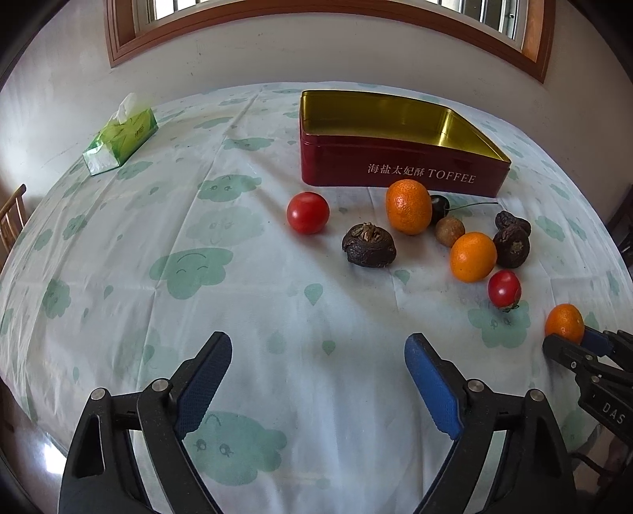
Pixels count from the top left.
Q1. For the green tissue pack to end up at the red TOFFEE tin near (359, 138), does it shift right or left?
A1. right

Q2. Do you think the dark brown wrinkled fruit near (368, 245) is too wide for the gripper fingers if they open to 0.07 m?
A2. no

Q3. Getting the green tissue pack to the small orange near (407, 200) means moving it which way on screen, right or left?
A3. right

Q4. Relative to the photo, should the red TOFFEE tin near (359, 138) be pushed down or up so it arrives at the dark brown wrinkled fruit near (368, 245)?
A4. down

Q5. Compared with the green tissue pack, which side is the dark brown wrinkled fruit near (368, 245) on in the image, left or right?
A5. right

